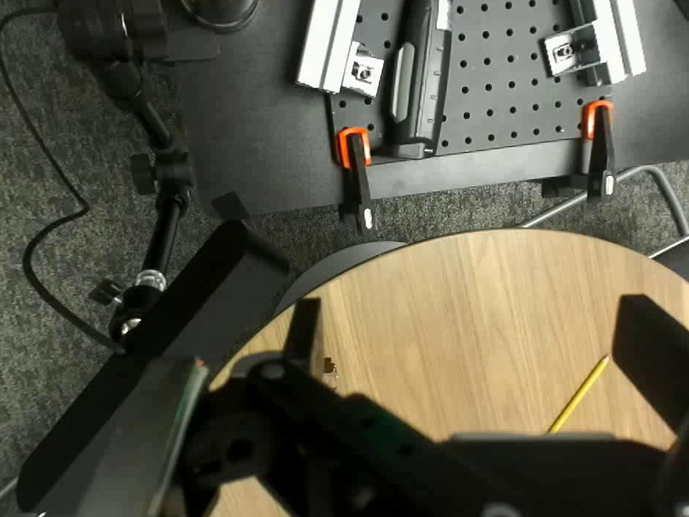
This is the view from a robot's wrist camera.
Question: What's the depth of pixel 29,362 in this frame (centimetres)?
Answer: 132.1 cm.

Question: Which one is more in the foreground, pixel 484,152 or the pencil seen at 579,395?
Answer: Pixel 484,152.

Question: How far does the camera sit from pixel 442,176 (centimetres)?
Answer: 57.6 cm.

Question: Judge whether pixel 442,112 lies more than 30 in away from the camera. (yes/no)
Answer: No.

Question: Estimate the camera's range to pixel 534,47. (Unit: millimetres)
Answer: 540 mm.

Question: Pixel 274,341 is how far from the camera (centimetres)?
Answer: 63.3 cm.

